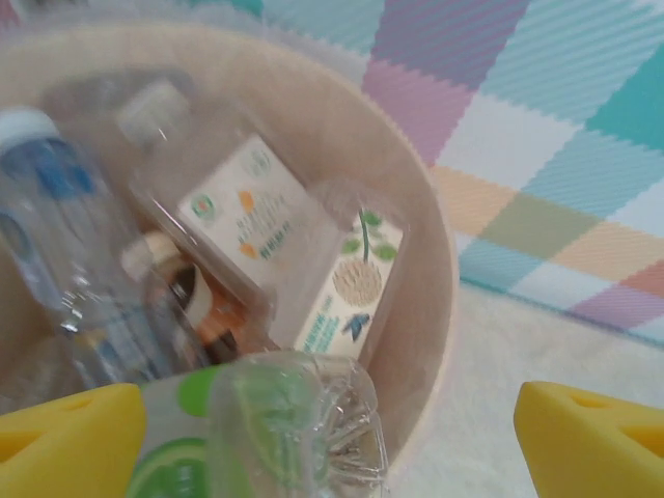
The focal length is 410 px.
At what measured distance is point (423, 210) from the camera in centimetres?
20.2

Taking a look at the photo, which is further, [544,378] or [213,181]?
[544,378]

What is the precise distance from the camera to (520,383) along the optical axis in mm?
476

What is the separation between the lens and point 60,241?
0.194 metres

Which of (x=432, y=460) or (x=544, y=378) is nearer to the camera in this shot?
(x=432, y=460)

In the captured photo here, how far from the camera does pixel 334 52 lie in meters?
0.316

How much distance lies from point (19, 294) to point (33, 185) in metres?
0.088

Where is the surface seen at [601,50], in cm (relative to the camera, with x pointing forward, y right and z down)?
(26.5, 18.1, -13.1)

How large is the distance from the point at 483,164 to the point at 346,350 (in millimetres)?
264

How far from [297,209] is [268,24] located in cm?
17.3

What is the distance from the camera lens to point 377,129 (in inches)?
8.78

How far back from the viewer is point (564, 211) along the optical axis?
1.294 feet

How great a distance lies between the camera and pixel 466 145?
35.9 cm

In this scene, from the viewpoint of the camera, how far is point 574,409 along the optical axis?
0.245 ft

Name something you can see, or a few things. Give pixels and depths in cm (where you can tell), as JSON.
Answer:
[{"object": "bin", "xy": [441, 259], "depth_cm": 18.7}, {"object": "crushed green-labelled bottle", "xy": [280, 436]}]

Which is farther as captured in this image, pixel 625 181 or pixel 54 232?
pixel 625 181

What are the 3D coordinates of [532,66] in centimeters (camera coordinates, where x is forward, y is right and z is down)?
(28.5, 14.6, -13.0)

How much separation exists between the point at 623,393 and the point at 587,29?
43.9 centimetres
